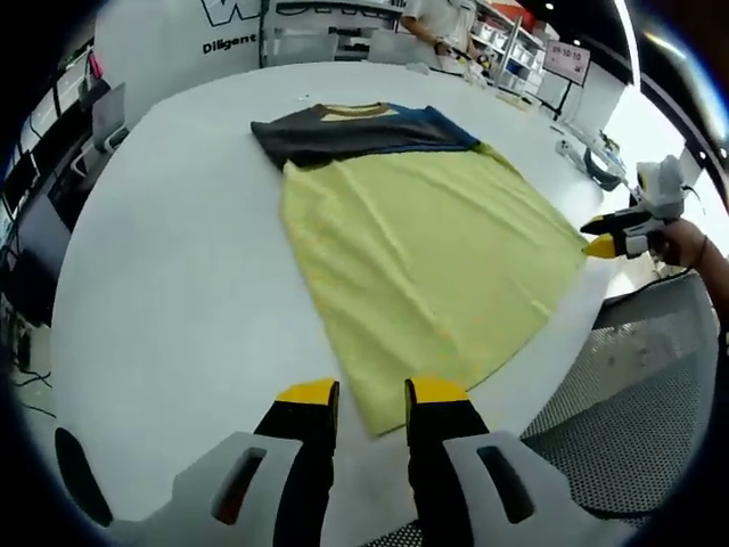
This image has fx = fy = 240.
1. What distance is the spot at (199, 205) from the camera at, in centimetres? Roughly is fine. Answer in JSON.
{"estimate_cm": 19}
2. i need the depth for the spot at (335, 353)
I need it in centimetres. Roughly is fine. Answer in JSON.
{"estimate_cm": 14}
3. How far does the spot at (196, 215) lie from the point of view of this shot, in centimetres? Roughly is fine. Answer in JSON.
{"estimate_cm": 18}
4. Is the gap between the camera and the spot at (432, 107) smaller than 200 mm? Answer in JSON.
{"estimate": false}
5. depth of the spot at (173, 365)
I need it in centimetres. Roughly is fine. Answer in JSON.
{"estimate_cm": 11}
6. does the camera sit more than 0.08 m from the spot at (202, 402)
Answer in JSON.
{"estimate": true}
